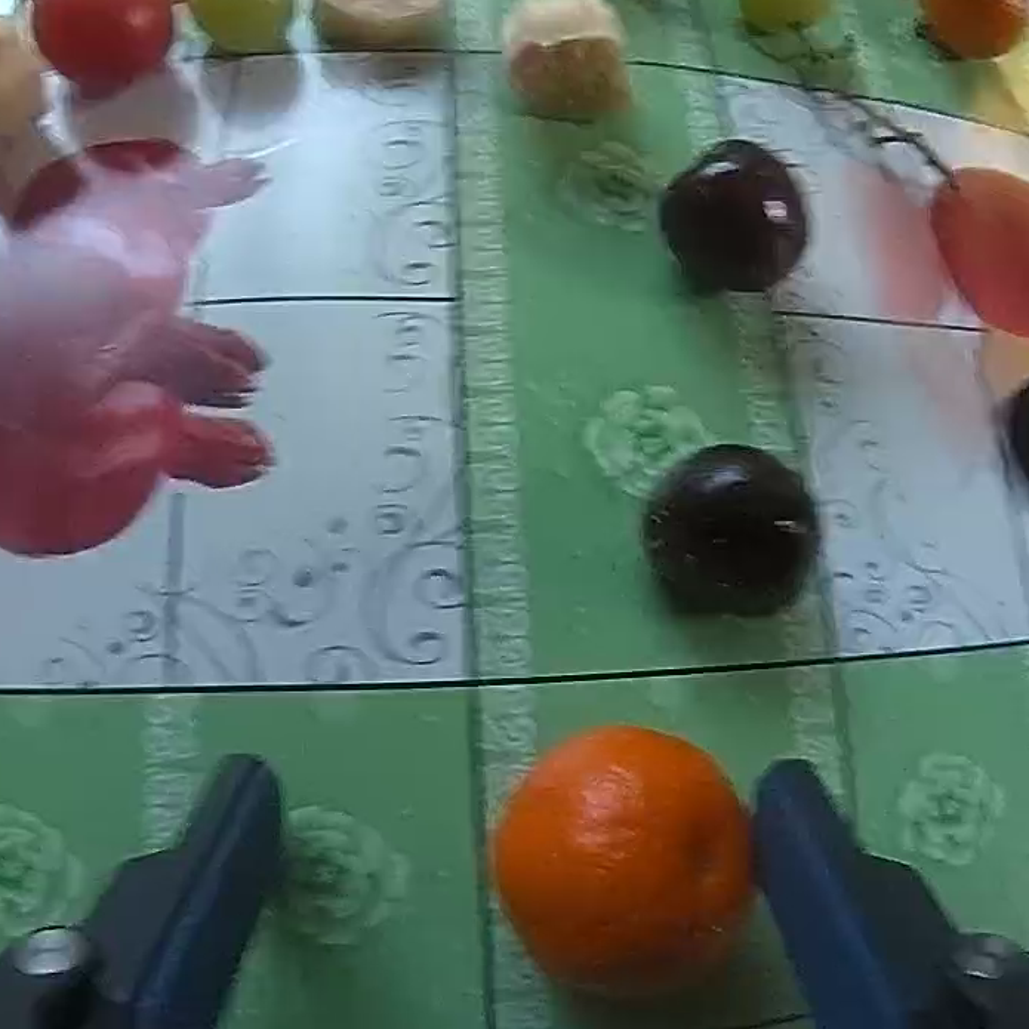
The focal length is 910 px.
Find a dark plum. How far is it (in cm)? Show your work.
Pixel: (730, 527)
Opposite edges: (641, 531), (819, 531)
Size in the image = 819 - 641 = 178 px
Actual size ≈ 2.8 cm
Depth = focal length · actual size / size in the image = 910 · 2.8 / 178 = 14.3 cm
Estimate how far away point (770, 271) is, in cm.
15.5
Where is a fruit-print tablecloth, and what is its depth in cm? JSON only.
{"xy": [80, 748], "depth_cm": 12.6}
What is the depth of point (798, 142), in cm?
18.4
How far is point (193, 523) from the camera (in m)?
0.14
